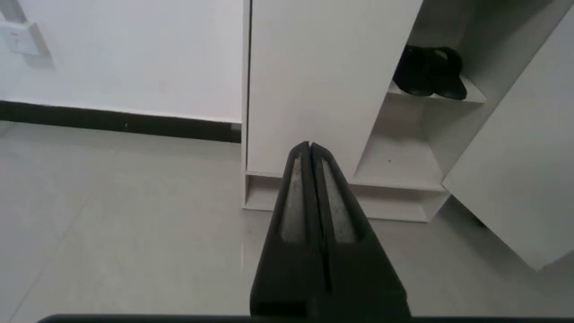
I'd like the distance from the camera to the surface at x=264, y=33. Round it. Tell me briefly. Answer: Estimated at 12 inches.
What depth does the camera see the surface at x=223, y=243 at? Round it. Tell me briefly. Answer: Somewhere near 20 inches.
Which one's nearer, the surface at x=360, y=78 or the surface at x=78, y=293? Answer in a sentence. Answer: The nearer one is the surface at x=360, y=78.
What is the distance between the camera and the surface at x=498, y=275? Round it. Tell me briefly. Answer: Looks like 20 inches.
